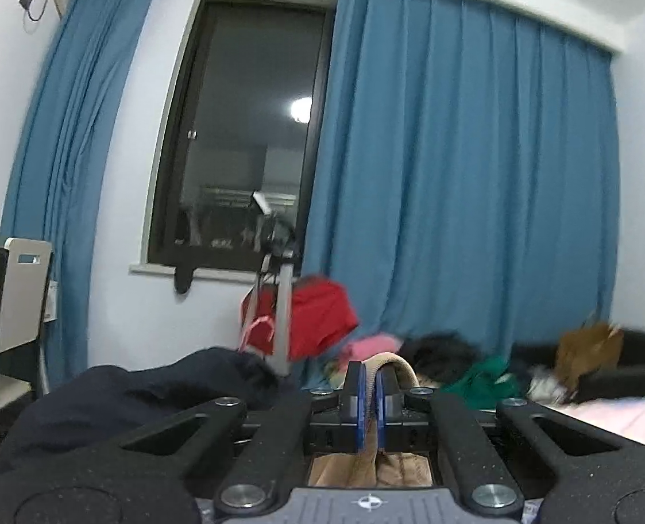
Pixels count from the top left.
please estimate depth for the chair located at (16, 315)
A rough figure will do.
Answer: about 111 cm
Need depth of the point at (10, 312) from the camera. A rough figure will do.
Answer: about 106 cm
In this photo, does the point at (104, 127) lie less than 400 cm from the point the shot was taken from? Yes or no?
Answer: yes
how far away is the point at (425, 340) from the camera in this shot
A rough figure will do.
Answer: about 161 cm
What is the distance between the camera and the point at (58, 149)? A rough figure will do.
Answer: about 165 cm
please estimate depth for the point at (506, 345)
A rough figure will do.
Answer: about 180 cm
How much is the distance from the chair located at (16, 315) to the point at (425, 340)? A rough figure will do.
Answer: about 148 cm
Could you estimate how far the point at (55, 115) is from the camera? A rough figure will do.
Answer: about 165 cm
